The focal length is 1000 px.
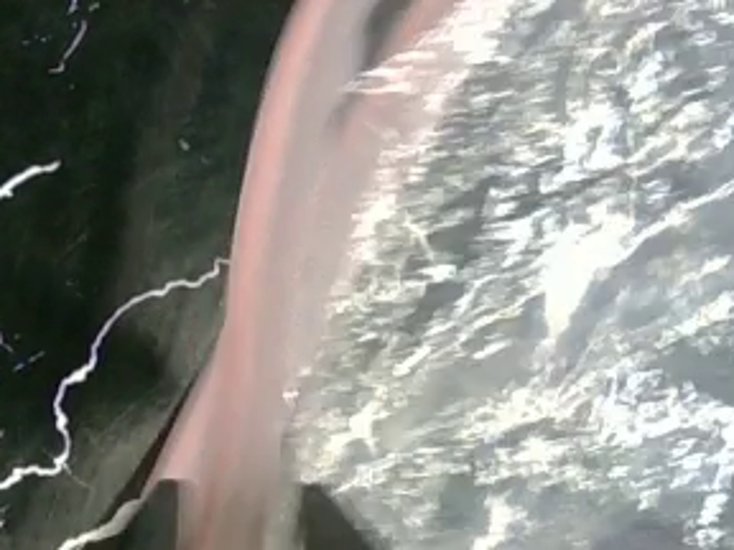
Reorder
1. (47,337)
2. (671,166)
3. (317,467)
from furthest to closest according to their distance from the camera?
1. (671,166)
2. (317,467)
3. (47,337)

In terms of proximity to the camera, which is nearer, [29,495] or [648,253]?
[29,495]

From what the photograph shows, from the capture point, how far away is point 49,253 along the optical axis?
0.15 m

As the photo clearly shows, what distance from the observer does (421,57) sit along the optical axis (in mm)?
180

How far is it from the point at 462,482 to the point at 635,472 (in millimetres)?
44

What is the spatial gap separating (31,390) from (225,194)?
0.04 metres

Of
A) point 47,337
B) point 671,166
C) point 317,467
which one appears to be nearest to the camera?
point 47,337

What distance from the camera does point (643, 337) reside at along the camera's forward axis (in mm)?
215

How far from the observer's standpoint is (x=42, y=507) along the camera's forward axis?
0.530 feet

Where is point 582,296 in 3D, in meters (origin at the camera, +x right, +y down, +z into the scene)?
(0.042, 0.005, 0.205)

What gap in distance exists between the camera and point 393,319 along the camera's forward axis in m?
0.19

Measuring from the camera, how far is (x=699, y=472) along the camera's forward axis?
0.23 meters

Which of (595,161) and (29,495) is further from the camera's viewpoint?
(595,161)

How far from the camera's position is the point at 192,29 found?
0.16 m

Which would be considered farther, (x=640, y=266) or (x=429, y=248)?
(x=640, y=266)

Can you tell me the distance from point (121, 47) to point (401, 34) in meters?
0.05

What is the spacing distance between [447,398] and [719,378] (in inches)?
2.72

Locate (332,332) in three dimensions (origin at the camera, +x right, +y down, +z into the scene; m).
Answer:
(-0.006, 0.011, 0.181)

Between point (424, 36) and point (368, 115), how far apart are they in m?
0.02

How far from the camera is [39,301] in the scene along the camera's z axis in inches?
6.10

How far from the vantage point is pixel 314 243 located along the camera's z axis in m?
0.18

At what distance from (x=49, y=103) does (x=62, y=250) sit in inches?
0.90

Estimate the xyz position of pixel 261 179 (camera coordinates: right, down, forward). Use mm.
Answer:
(-18, -16, 169)
